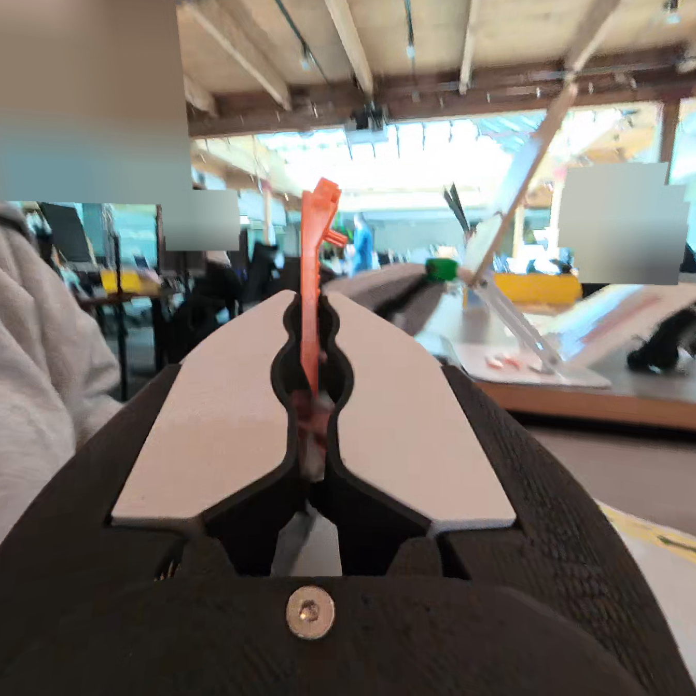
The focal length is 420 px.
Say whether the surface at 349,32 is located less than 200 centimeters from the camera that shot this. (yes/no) No.
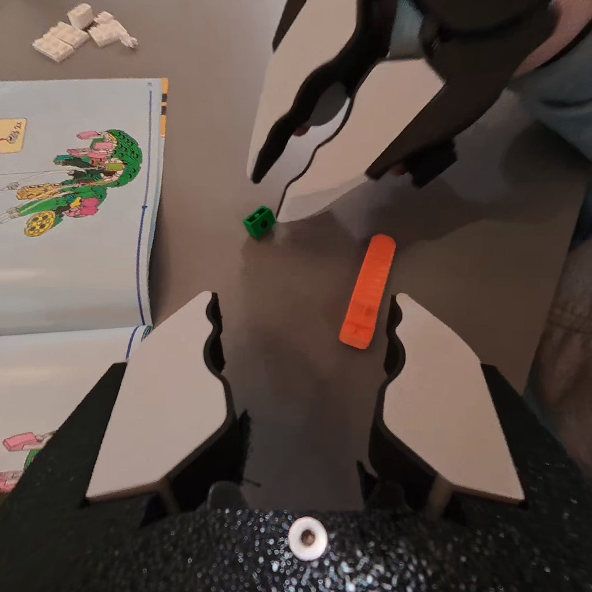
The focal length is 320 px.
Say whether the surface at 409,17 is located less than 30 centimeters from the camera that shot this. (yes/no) Yes.
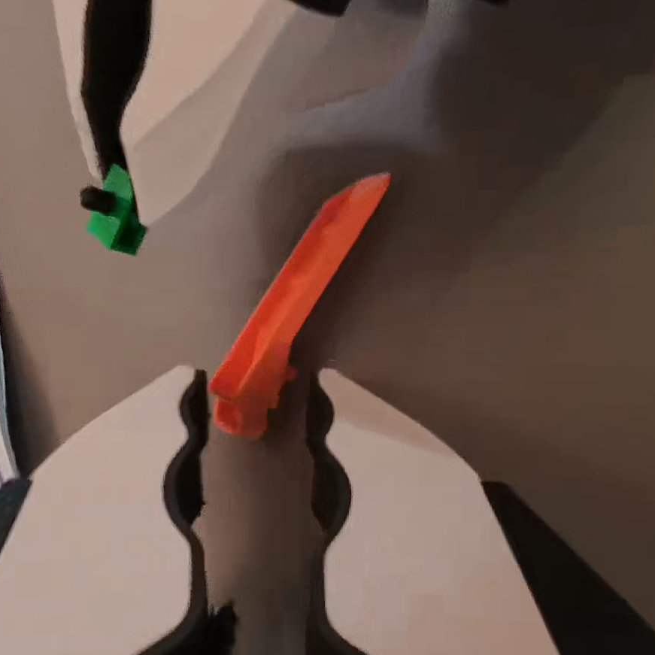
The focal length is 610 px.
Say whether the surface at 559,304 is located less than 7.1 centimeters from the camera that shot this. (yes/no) No.
